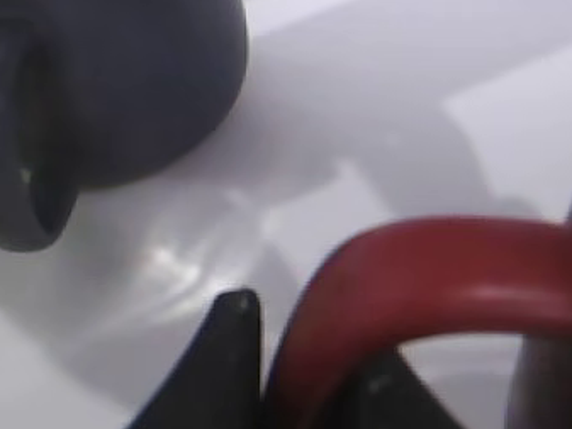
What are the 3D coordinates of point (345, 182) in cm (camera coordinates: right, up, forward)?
(1.7, 0.9, 23.7)

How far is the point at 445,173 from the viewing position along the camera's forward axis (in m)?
0.234

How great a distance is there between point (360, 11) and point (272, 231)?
0.098m

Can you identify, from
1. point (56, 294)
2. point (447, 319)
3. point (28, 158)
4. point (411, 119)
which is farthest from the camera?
point (411, 119)

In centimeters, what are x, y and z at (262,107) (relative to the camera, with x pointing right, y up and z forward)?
(-0.7, 3.4, 26.0)

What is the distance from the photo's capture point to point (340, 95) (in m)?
0.259

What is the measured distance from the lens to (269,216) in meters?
0.232

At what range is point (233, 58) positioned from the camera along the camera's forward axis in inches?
9.33

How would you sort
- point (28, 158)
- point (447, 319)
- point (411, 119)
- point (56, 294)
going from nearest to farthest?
point (447, 319) < point (28, 158) < point (56, 294) < point (411, 119)

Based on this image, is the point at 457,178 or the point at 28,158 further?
the point at 457,178

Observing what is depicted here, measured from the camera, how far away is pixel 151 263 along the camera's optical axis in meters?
0.226

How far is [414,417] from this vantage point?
86mm

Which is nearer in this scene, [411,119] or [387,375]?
[387,375]

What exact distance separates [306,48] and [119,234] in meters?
0.091

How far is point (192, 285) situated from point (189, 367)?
4.92 inches

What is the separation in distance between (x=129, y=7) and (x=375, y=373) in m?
0.135

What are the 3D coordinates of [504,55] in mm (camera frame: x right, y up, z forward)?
(69, 50, 262)

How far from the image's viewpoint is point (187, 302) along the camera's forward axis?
21.7 centimetres

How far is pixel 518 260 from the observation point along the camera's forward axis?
0.272 ft

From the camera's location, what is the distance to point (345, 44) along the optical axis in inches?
10.78

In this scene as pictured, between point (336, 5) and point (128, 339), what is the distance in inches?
5.55

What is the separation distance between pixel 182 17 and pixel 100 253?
0.069m

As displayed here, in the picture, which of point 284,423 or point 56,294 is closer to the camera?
point 284,423
